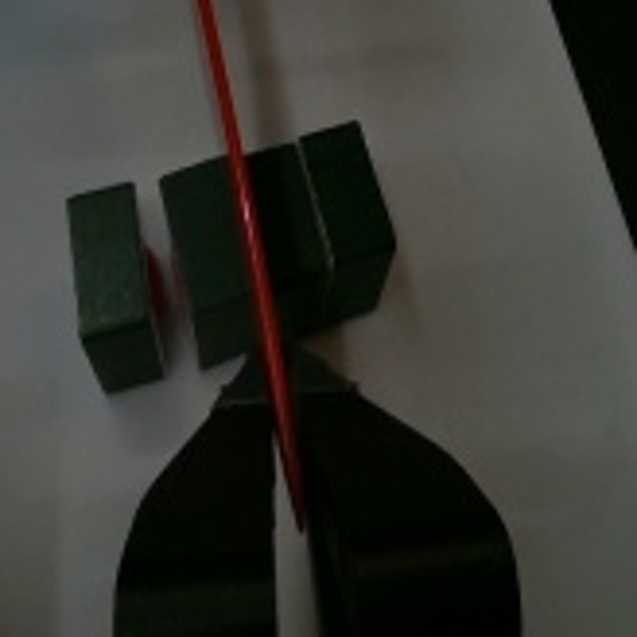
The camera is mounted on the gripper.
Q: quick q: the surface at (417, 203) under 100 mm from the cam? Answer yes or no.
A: No
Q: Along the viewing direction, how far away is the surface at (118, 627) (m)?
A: About 0.070 m
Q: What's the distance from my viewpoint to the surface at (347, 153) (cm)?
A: About 17.1 cm
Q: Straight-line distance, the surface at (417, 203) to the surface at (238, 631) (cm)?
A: About 15.4 cm
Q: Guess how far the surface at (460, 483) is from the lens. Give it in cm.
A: About 8.6 cm
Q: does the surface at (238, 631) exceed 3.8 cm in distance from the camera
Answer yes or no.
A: Yes
